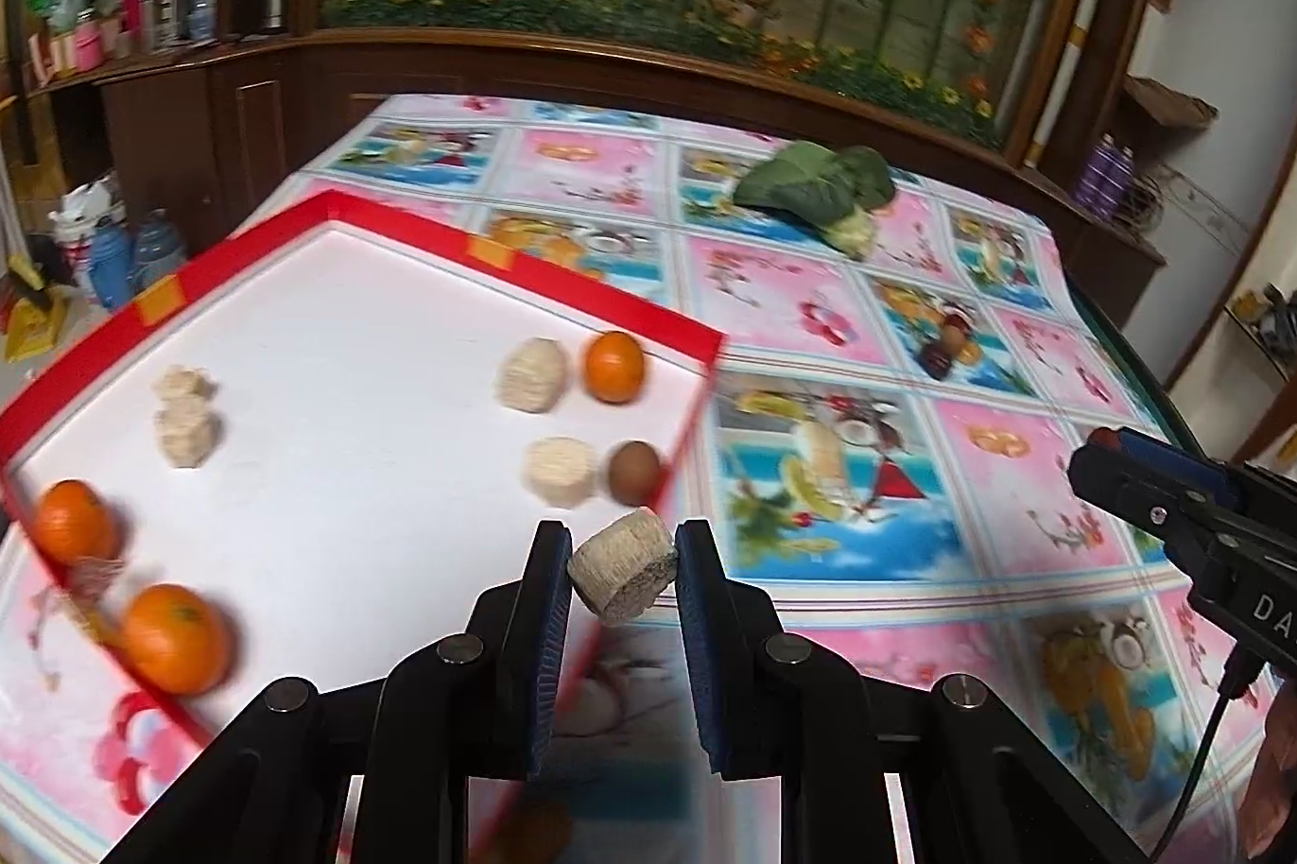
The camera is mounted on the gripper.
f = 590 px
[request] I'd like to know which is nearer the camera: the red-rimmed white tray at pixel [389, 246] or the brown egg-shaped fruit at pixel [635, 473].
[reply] brown egg-shaped fruit
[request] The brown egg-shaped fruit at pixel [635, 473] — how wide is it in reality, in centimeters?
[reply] 2.5
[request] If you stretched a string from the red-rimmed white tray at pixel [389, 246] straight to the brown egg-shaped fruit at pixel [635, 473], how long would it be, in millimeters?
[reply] 234
